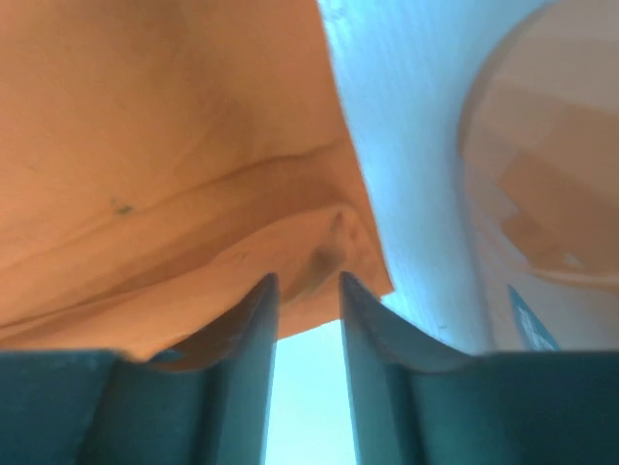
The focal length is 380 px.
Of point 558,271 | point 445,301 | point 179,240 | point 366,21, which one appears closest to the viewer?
point 558,271

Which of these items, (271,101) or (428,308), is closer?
(271,101)

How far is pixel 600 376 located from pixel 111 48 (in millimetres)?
168

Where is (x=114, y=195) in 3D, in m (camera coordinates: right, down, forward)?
(-0.087, -0.017, 0.167)

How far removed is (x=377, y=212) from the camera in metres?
0.19

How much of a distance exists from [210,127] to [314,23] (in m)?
0.06

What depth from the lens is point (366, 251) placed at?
19.3 cm

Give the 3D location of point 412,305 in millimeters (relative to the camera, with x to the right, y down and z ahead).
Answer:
(60, 43, 221)

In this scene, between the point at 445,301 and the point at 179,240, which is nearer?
the point at 179,240

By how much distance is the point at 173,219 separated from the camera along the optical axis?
6.94 inches

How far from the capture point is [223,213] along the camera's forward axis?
177mm

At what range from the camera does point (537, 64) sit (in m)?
0.11

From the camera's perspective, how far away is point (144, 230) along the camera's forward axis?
176 millimetres

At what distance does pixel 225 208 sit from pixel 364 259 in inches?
2.93

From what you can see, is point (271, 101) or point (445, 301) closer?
point (271, 101)

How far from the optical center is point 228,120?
15.6 cm

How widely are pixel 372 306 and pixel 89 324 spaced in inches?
6.21

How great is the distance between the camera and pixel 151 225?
17.6 cm

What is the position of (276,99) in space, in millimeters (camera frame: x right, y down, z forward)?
(-14, -54, 154)

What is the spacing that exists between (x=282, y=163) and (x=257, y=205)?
23 millimetres

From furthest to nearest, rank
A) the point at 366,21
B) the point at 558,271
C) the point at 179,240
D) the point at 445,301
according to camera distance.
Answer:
the point at 445,301, the point at 179,240, the point at 366,21, the point at 558,271

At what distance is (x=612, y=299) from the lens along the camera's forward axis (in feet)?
0.27
